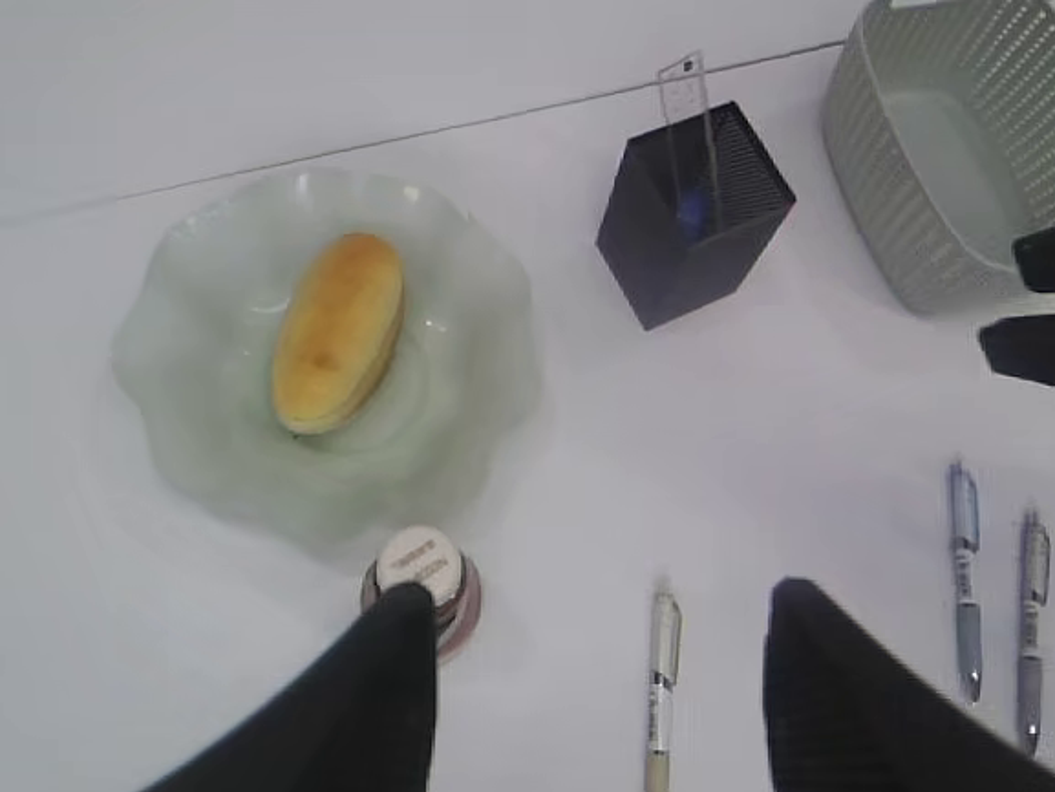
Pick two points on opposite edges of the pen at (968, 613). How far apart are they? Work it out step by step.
Physical size ≈ 14.5 cm
Opposite edges: (961, 461), (973, 702)
Size in the image = sqrt((973 - 961)^2 + (702 - 461)^2) = 241 px
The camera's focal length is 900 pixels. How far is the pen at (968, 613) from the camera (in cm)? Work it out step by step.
Distance = focal length * physical size / size in the image = 900 * 14.5 / 241 = 54.1 cm
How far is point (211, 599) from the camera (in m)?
0.479
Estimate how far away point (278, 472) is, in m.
0.497
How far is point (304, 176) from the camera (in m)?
0.513
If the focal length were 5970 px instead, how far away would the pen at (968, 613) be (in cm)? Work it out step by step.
Distance = focal length * physical size / size in the image = 5970 * 14.5 / 241 = 359.2 cm
